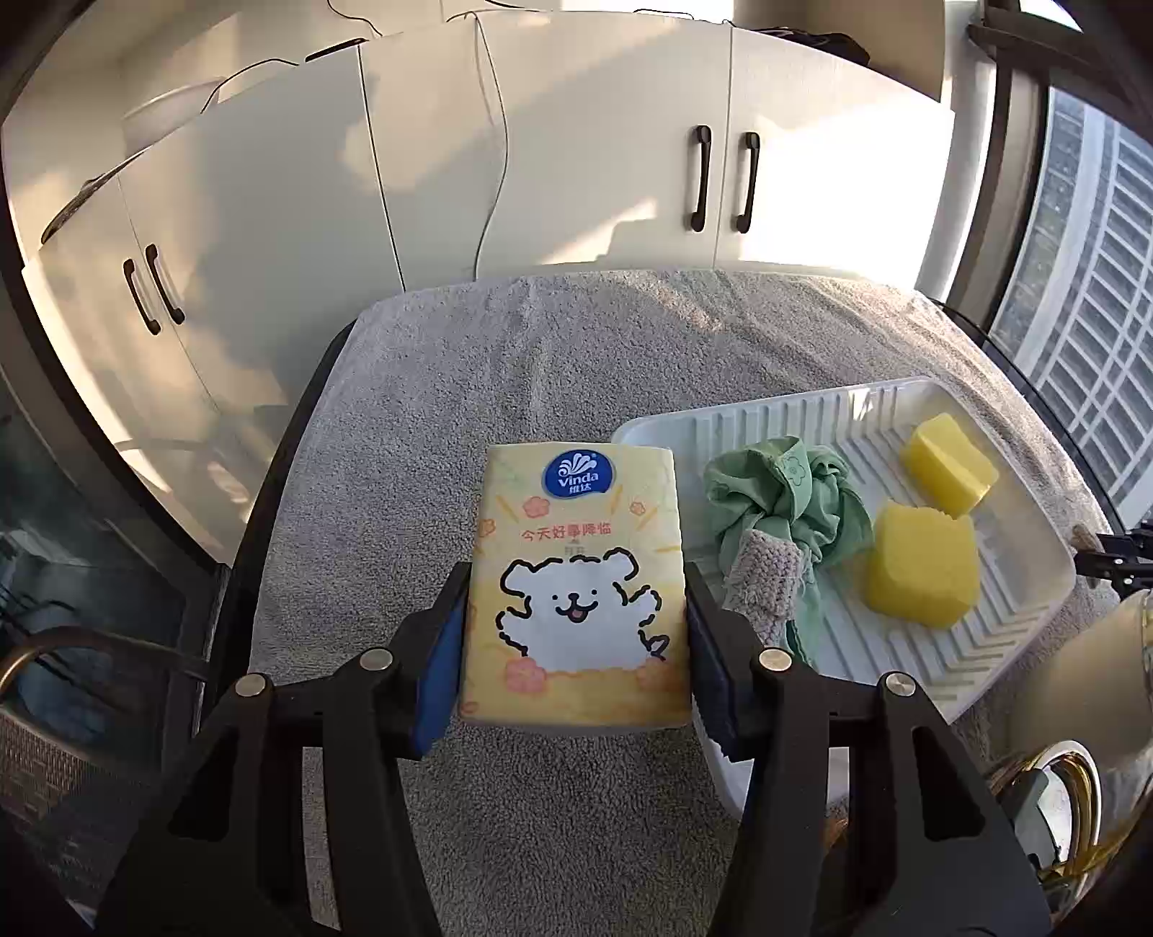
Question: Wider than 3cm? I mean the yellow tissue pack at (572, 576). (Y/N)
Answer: Y

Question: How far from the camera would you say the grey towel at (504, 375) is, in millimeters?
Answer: 304mm

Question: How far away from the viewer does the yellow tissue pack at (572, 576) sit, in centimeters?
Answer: 10.0cm

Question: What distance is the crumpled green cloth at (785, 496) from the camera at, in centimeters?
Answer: 17.7cm

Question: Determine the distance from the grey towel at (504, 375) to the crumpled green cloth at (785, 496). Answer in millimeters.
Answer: 203mm

